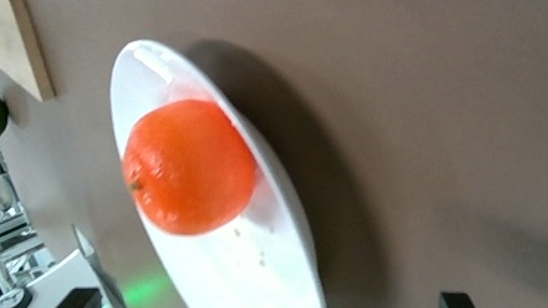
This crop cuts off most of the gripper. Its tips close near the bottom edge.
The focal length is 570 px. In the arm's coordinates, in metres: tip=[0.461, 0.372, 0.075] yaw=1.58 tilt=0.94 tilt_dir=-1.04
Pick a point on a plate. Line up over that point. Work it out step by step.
Plate: at (245, 277)
Spot straight below the gripper: (448, 187)
Error right in the image ≈ -0.138 m
Error up in the image ≈ -0.158 m
Image right, in the arm's axes = (cos(yaw), sin(yaw)) = (cos(1.58), sin(1.58)) = (-0.009, 1.000)
Image up, in the arm's axes = (-sin(yaw), cos(yaw)) = (-1.000, -0.009)
Move = error right · image right + error up · image up = -0.138 · (-0.009, 1.000) + (-0.158) · (-1.000, -0.009) = (0.159, -0.137) m
Target = tip + move = (0.461, 0.372) + (0.159, -0.137) = (0.620, 0.235) m
Distance to move = √(0.159² + (-0.137)²) = 0.210 m
Lined up before moving (within 0.02 m)? 0.210 ≥ 0.02, so no
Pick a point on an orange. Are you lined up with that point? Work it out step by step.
Orange: at (189, 167)
Spot straight below the gripper: (448, 187)
Error right in the image ≈ -0.118 m
Error up in the image ≈ -0.037 m (measured parallel to the ground, though from here the point appears above the landing spot)
Image right, in the arm's axes = (cos(yaw), sin(yaw)) = (cos(1.58), sin(1.58)) = (-0.009, 1.000)
Image up, in the arm's axes = (-sin(yaw), cos(yaw)) = (-1.000, -0.009)
Move = error right · image right + error up · image up = -0.118 · (-0.009, 1.000) + (-0.037) · (-1.000, -0.009) = (0.038, -0.118) m
Target = tip + move = (0.461, 0.372) + (0.038, -0.118) = (0.499, 0.254) m
Distance to move = √(0.038² + (-0.118)²) = 0.124 m
Lined up (within 0.02 m)? 0.124 ≥ 0.02, so no
